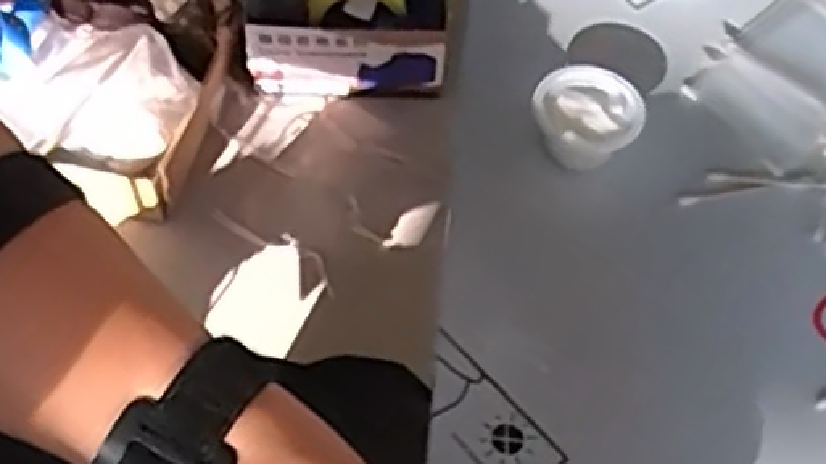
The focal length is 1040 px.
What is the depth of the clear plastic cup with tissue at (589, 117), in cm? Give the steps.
Edges: (531, 111), (647, 111)
True size ≈ 5.9 cm
Size in the image = 647 - 531 = 116 px
Distance from the camera = focal length * true size / size in the image = 1040 * 5.9 / 116 = 52.9 cm
